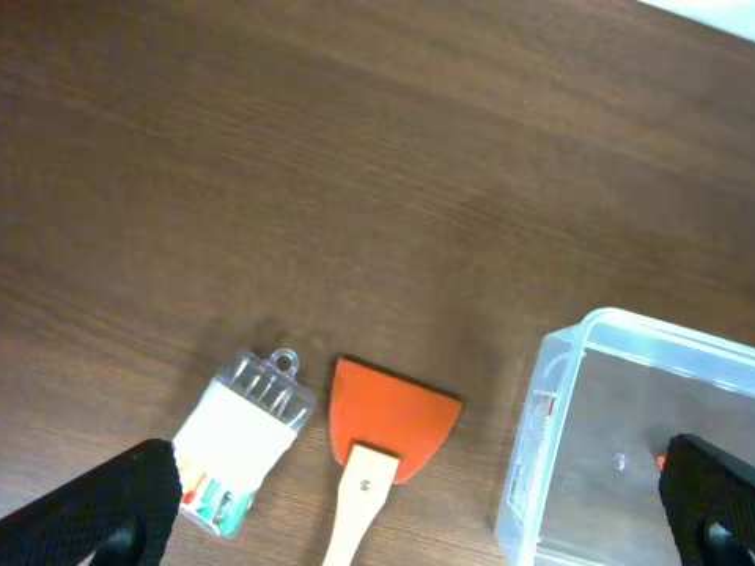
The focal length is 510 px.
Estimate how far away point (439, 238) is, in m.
0.403
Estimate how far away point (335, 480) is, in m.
0.367
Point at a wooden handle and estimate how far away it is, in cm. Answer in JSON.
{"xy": [368, 474], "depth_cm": 35.5}
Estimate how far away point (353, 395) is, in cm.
36.8
